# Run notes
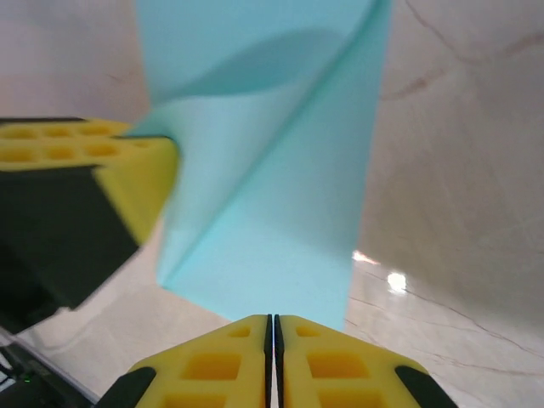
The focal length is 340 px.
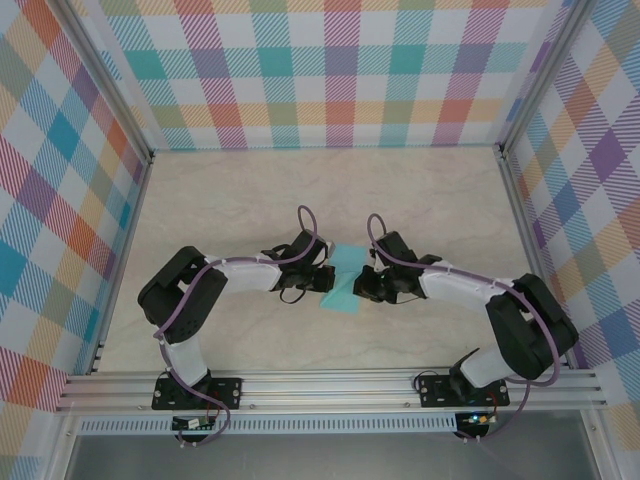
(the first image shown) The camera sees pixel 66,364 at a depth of 34 centimeters.
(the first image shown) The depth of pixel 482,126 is 8 centimeters.
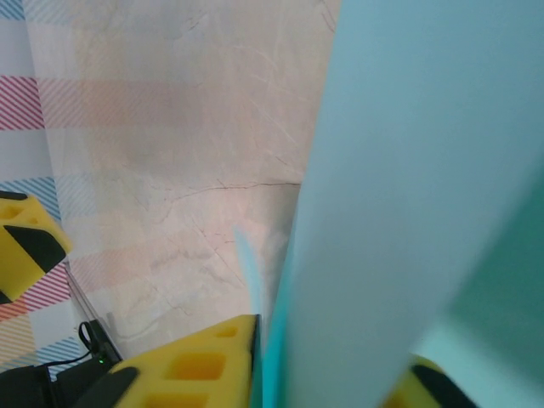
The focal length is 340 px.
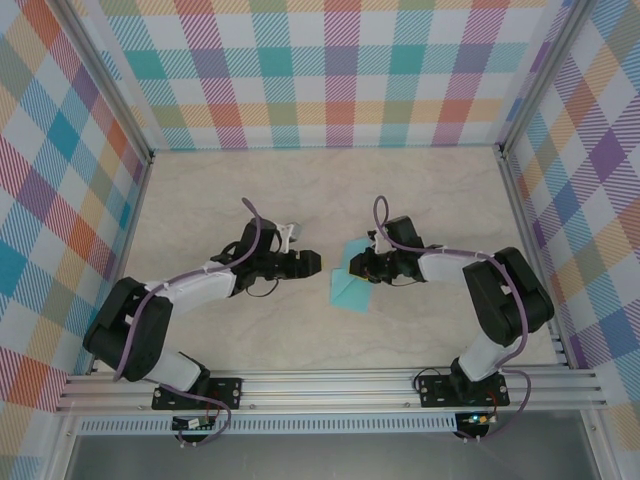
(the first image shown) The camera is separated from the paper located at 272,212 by 12 centimeters.
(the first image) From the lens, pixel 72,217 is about 10 centimeters away.
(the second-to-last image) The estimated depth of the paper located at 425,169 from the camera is 9 centimeters.
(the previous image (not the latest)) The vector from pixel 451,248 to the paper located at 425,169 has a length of 2 centimeters.
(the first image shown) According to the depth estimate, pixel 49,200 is 10 centimeters from the camera.
